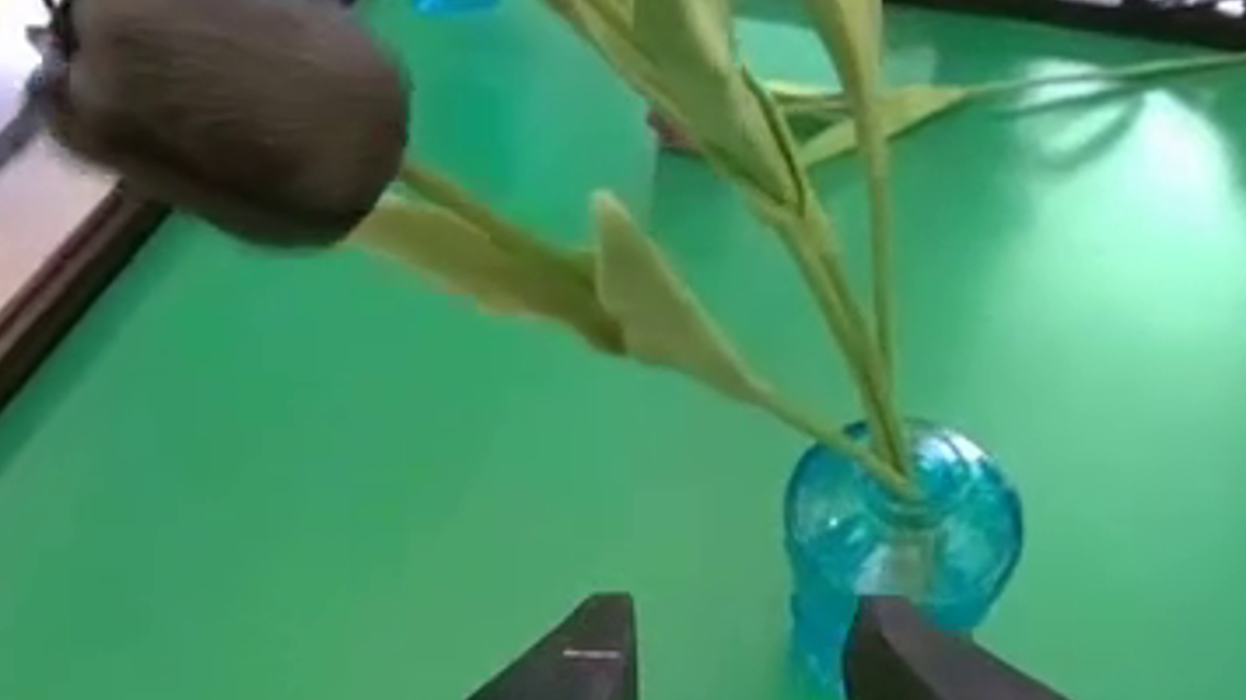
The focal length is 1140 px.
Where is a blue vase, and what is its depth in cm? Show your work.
Pixel: (876, 544)
Endpoints: (793, 576), (1020, 515)
Size in pixels = √((1020 - 793)² + (576 - 515)²) = 235 px
Actual size ≈ 6.9 cm
Distance = focal length · actual size / size in pixels = 1140 · 6.9 / 235 = 33.5 cm
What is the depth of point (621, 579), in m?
0.426
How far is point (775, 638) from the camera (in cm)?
40.6
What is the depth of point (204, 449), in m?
0.476
